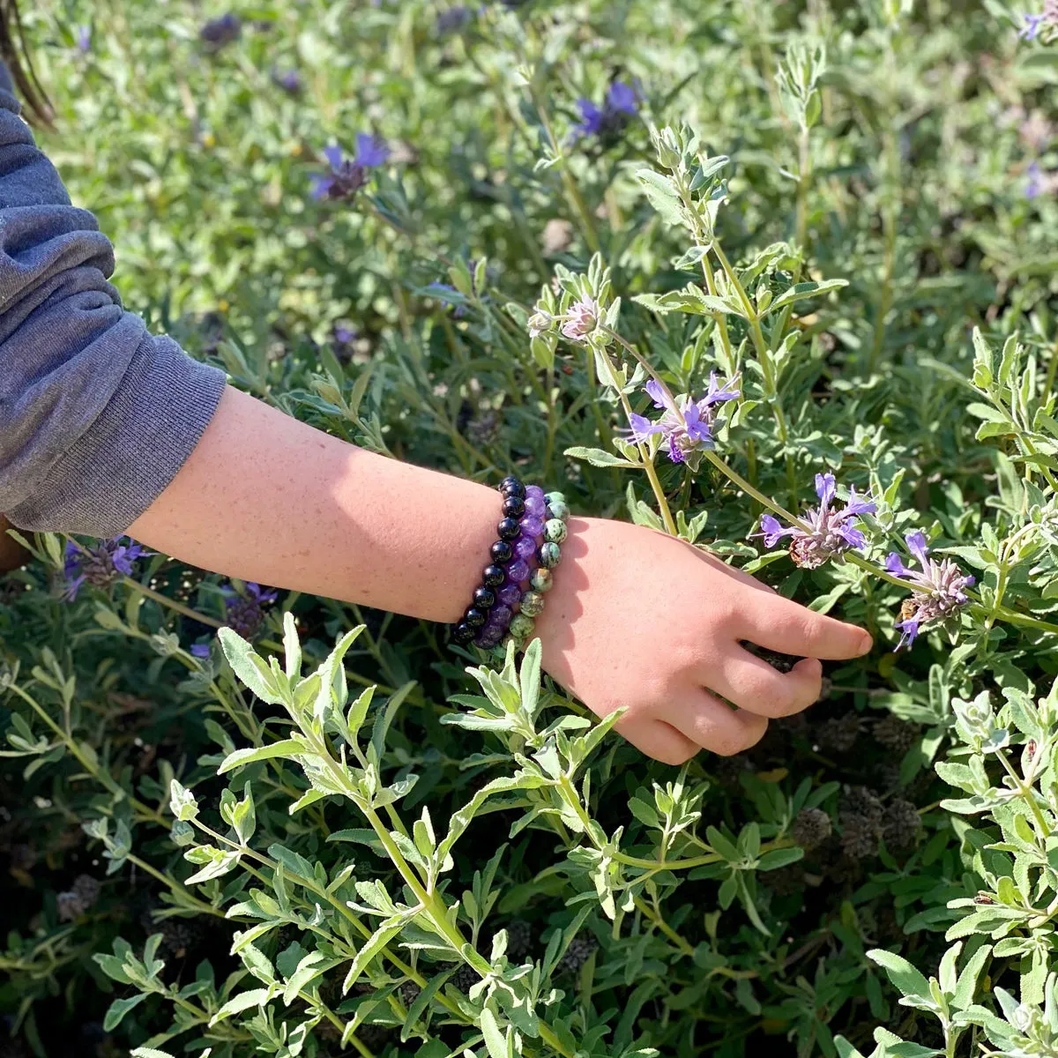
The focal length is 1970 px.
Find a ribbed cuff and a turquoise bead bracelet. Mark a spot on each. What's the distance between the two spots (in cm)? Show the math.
Ribbed cuff: pixel (128, 445), depth: about 80.3 cm
Turquoise bead bracelet: pixel (540, 575), depth: about 83.3 cm
Difference in the image plane: about 17.7 cm
Depth difference = 83.3 - 80.3 = 3.0 cm
Total distance = sqrt(difference in the image plane^2 + depth difference^2) = sqrt(17.7^2 + 3.0^2) = 18.0 cm
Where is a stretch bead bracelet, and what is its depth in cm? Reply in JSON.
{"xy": [515, 567], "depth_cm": 82.9}
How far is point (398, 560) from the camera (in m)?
0.827
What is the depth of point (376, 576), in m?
0.830
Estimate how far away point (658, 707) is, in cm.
82.7
